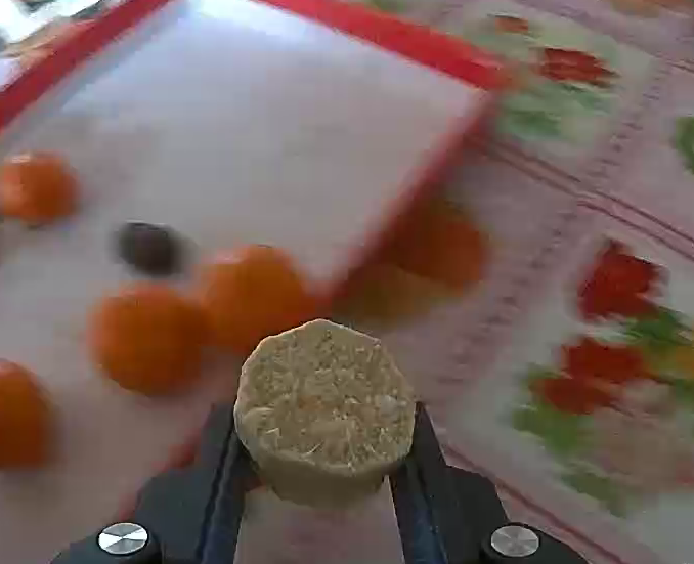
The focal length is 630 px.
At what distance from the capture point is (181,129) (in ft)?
0.905

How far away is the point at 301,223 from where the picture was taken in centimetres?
23.9

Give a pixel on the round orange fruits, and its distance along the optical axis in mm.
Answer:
(147, 351), 184 mm

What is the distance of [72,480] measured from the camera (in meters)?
0.184

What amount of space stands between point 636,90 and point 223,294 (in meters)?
0.221

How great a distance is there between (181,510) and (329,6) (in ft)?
0.849

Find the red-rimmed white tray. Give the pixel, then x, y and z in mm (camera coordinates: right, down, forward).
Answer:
[299,105], at (-21, -80, 279)

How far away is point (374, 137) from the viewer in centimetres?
26.2

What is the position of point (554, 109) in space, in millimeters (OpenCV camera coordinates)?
(96, -78, 270)

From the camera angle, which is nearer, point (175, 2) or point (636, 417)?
point (636, 417)

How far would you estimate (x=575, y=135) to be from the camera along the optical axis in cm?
25.9

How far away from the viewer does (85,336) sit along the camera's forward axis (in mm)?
215

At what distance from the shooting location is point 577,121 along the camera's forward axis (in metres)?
0.264

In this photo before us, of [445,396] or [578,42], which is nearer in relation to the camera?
[445,396]

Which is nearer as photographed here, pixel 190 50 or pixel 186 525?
pixel 186 525

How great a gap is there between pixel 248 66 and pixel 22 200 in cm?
13.2

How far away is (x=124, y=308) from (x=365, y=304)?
8.2 cm

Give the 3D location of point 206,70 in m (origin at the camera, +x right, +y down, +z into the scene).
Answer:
(-0.071, -0.107, 0.301)

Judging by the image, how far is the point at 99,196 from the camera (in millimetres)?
256
